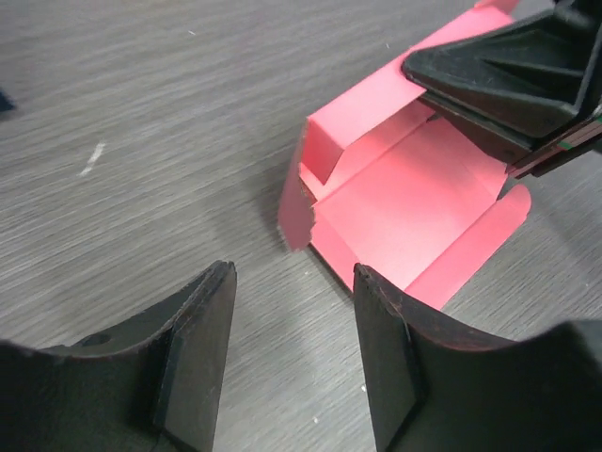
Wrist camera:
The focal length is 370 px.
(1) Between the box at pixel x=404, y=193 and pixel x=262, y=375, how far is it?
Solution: about 15.5 cm
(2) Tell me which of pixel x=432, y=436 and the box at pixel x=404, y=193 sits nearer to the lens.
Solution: pixel x=432, y=436
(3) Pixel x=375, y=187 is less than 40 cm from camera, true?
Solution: yep
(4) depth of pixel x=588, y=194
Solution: about 31.3 cm
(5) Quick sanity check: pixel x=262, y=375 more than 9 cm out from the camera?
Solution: yep
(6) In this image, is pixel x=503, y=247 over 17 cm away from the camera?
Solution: yep
